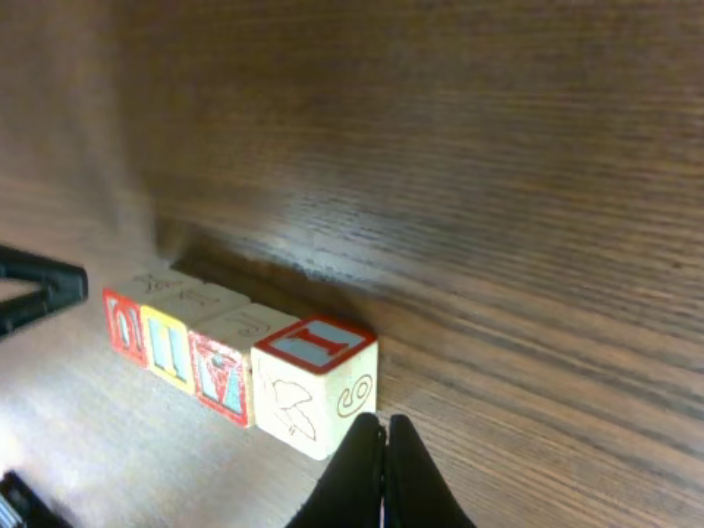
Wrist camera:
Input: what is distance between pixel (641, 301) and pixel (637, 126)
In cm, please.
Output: 4 cm
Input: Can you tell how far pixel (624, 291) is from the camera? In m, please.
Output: Somewhere near 0.11 m.
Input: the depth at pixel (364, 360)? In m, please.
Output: Looks like 0.15 m.
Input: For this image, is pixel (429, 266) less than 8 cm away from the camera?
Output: No
